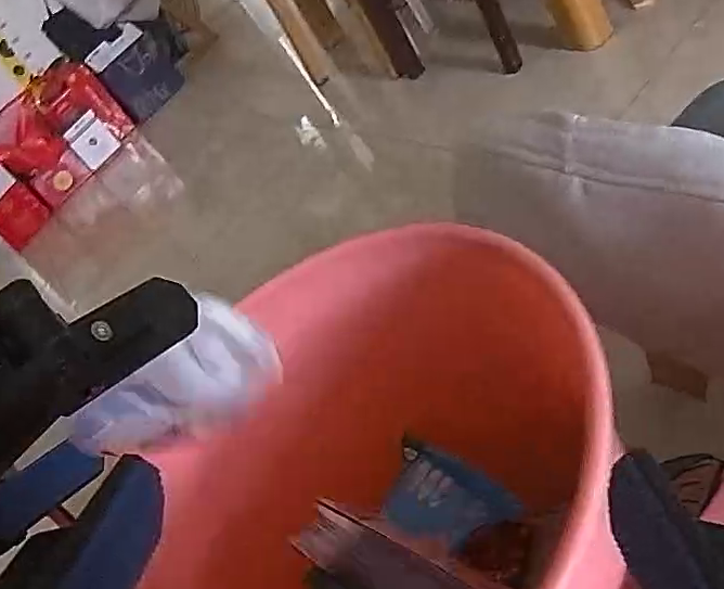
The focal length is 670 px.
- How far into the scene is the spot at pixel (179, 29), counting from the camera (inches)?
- 120.4 in
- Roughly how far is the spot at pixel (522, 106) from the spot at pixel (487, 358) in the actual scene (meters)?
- 1.088 m
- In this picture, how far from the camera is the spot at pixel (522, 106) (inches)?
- 49.3 in
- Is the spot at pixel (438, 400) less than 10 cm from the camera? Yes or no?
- no
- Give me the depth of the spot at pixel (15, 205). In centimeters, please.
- 256.8 cm
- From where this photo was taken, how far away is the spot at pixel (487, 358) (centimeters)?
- 27.3 cm
